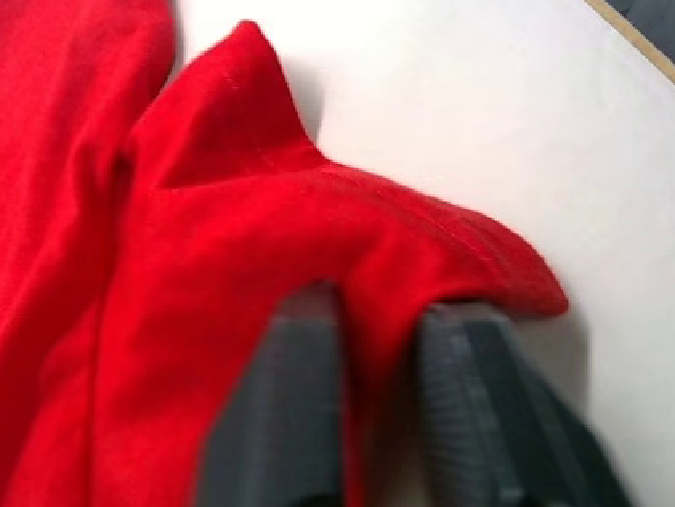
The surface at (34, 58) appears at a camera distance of 21 cm.
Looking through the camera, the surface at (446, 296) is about 8 cm away.
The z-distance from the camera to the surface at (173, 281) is 11 cm.
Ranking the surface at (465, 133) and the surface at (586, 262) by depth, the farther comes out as the surface at (465, 133).
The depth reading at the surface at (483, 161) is 13 cm.
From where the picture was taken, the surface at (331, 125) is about 15 cm away.
